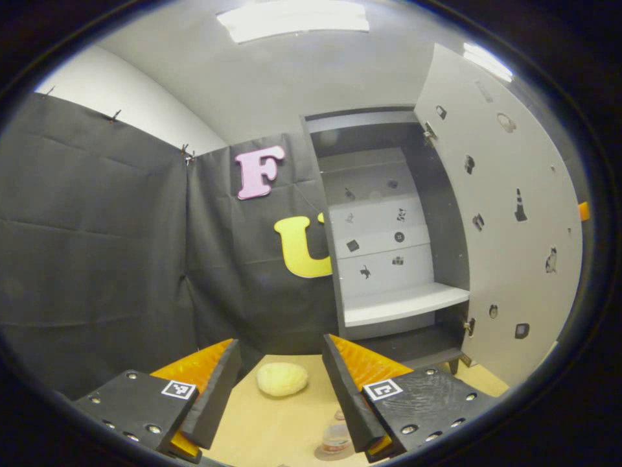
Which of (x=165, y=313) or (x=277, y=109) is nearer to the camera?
(x=165, y=313)

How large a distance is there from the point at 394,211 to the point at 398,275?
11.34 inches

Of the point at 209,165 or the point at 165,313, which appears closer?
the point at 165,313

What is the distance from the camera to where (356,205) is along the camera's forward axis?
814 millimetres

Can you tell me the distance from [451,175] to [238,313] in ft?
3.595

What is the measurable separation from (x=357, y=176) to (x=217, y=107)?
2438mm

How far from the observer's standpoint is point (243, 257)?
0.987 meters

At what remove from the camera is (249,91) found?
189.0 cm

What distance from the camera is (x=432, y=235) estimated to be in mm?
700

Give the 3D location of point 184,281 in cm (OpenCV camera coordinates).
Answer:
(-68.0, 30.0, 95.3)

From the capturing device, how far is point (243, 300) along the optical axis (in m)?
0.942

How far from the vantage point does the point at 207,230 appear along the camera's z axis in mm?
1032

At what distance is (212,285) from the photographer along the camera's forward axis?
96.2 centimetres

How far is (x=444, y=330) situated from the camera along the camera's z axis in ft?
2.002

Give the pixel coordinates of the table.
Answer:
(256, 435)

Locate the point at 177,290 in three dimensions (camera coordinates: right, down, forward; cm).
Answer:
(-68.3, 34.4, 87.9)

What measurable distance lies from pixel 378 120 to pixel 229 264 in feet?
3.159

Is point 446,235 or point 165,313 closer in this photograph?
point 446,235
